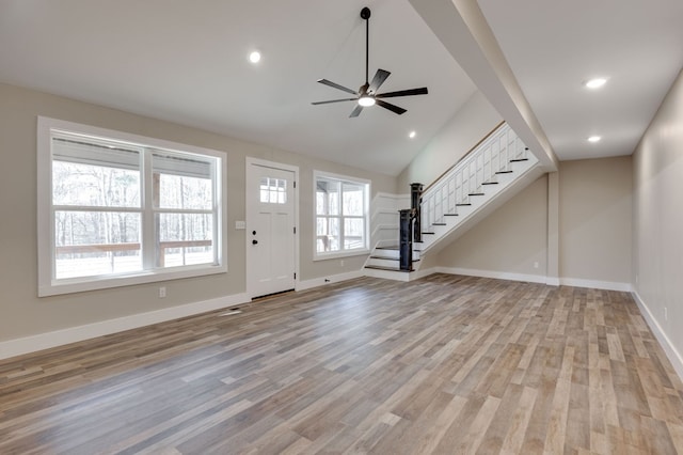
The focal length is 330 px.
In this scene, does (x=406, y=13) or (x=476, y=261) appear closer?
(x=406, y=13)

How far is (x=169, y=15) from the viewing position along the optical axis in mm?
2992

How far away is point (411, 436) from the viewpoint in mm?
1958

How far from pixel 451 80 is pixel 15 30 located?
6.03 m

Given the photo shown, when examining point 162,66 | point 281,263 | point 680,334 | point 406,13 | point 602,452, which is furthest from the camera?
point 281,263

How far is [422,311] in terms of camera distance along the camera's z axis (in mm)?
4625

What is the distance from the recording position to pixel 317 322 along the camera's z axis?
411cm

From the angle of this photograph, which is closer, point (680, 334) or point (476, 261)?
point (680, 334)

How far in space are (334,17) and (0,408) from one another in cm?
447

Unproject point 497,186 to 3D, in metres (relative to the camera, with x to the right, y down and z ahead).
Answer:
(2.82, -0.74, 5.98)

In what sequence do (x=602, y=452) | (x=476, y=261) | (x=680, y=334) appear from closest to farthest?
(x=602, y=452) < (x=680, y=334) < (x=476, y=261)

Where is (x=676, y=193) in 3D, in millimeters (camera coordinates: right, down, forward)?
(2938, -295, 2918)

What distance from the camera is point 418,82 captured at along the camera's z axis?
5.62 metres

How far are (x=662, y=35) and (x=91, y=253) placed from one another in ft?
17.8

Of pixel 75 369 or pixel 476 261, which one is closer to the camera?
pixel 75 369

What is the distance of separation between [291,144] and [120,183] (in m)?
2.63

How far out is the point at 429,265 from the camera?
7750 millimetres

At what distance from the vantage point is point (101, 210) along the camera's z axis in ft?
12.3

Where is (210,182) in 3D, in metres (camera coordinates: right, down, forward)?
(-1.90, -0.66, 4.82)

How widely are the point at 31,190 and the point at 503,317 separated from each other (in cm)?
549

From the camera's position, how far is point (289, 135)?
5402 mm

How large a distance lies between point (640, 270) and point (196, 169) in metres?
6.62

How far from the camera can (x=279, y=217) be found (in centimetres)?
568
